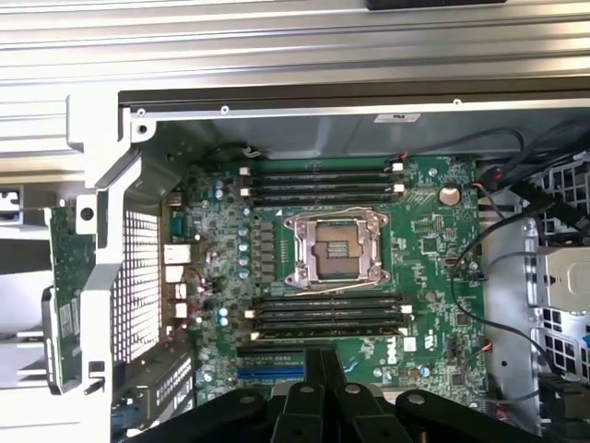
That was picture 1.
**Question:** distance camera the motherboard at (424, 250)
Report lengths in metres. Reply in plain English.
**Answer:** I'd estimate 0.358 m.

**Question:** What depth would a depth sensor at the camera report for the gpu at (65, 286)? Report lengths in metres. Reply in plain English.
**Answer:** Looks like 0.300 m.

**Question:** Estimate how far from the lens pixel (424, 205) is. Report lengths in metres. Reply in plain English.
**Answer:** Maybe 0.361 m.

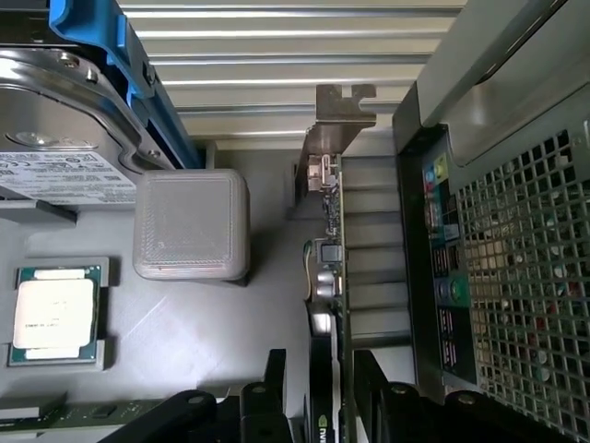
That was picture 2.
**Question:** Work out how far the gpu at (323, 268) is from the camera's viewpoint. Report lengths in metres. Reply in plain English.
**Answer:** About 0.153 m from the camera.

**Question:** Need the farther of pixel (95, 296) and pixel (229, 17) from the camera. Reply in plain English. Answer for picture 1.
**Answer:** I'd go with pixel (229, 17).

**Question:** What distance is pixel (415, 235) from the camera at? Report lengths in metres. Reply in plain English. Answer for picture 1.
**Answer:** Close to 0.359 m.

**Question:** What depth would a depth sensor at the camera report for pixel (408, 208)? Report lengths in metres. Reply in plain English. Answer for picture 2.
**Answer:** Somewhere near 0.230 m.

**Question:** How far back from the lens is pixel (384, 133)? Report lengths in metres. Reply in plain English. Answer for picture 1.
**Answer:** I'd estimate 0.288 m.

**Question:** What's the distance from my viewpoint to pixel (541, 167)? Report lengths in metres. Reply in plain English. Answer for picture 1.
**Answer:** Maybe 0.354 m.

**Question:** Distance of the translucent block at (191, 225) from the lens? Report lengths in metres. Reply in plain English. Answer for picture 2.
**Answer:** It's about 0.090 m away.

